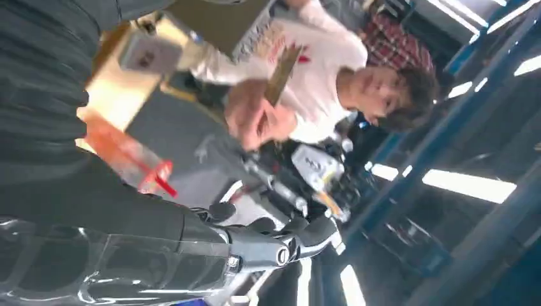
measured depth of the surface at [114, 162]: 0.529 m
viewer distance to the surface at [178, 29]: 0.604 m
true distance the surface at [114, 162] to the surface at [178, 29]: 0.318 m
